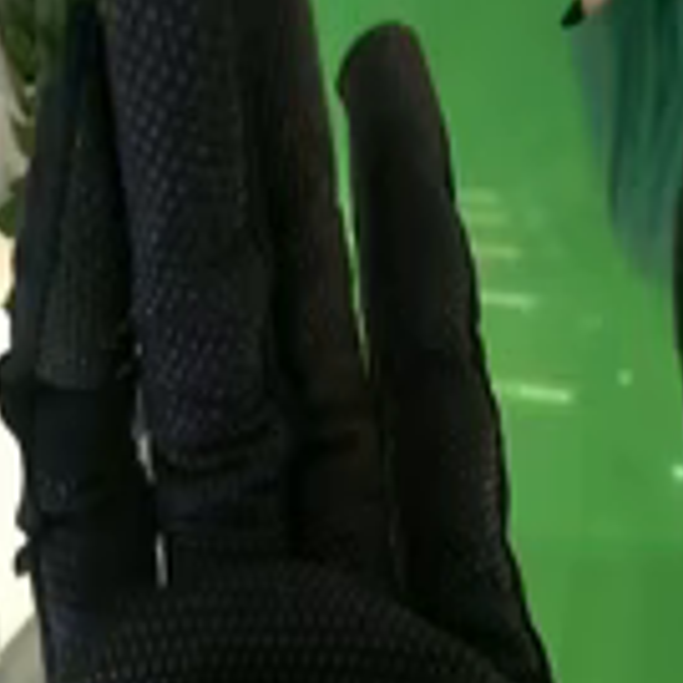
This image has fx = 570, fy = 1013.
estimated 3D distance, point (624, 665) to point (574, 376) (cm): 35.6
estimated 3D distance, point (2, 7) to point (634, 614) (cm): 225.6
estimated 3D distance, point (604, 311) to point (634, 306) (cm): 5.1
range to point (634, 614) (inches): 47.9
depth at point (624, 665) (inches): 48.6
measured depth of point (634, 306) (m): 1.148
